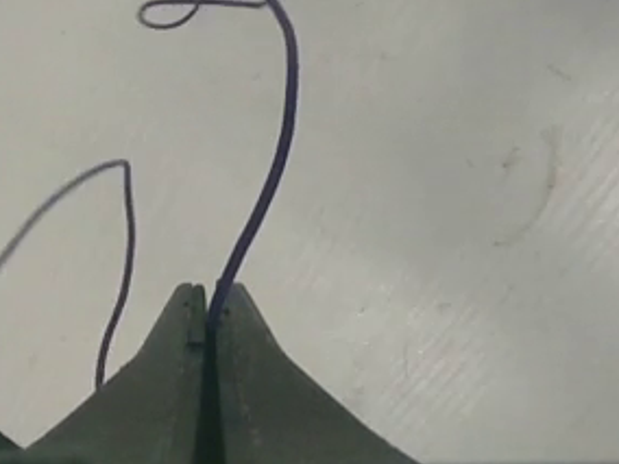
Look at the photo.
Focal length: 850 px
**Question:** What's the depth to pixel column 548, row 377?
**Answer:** It's 329 millimeters away.

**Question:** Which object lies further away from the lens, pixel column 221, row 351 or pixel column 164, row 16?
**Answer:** It would be pixel column 164, row 16.

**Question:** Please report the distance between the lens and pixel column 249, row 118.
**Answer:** 329 millimeters, roughly.

